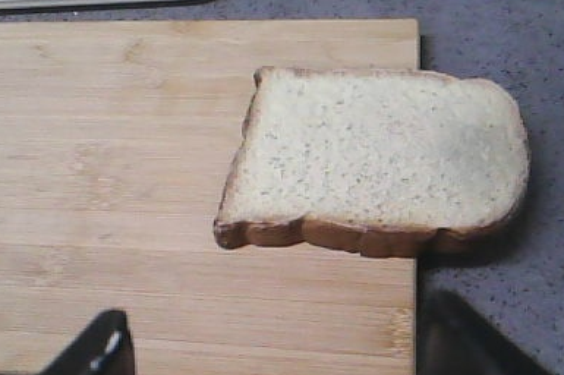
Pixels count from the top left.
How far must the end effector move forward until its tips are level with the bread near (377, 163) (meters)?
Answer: 0.216
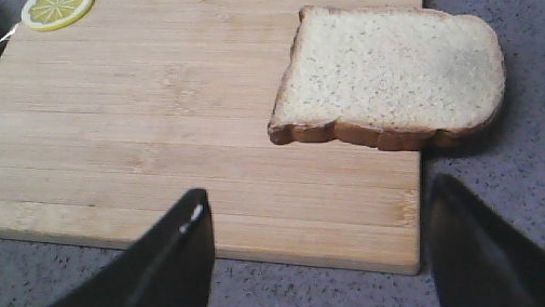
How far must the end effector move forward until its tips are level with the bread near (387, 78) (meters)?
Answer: 0.211
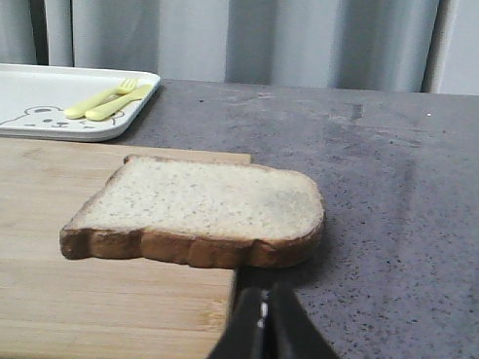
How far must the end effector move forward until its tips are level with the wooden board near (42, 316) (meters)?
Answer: 0.081
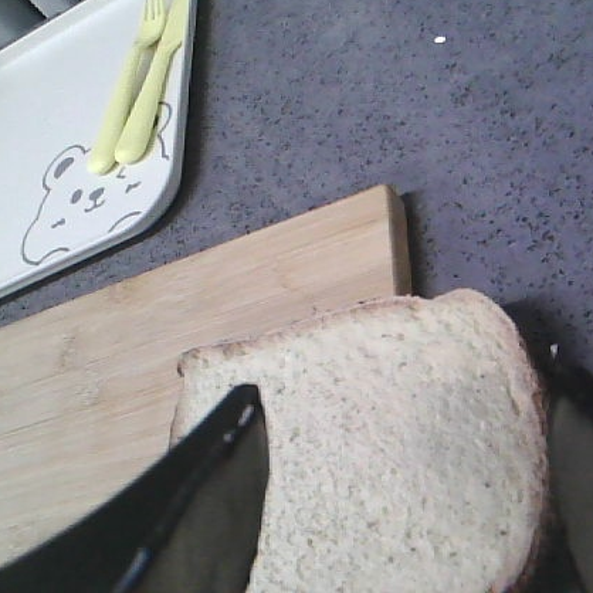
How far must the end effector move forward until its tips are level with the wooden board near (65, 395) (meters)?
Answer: 0.173
